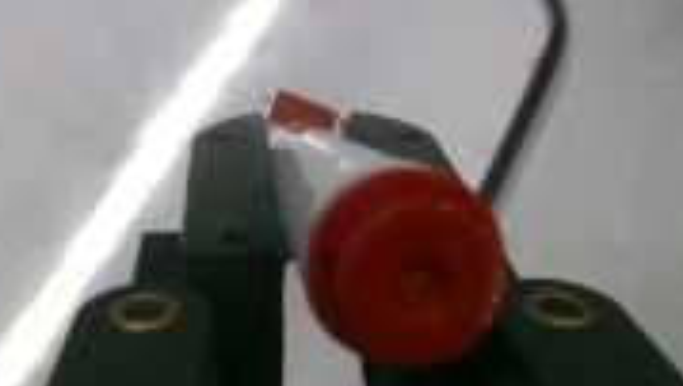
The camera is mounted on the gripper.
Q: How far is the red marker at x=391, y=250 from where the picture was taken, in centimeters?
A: Close to 6.9 centimeters.
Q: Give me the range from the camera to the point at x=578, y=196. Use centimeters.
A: Roughly 16.5 centimeters from the viewpoint.
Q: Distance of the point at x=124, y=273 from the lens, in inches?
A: It's roughly 5.8 inches from the lens.
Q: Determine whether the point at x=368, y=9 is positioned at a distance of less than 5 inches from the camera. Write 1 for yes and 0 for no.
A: 0
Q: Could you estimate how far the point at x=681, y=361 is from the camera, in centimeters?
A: Somewhere near 15.1 centimeters.
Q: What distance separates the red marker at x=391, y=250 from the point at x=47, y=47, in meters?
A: Looks like 0.122 meters.
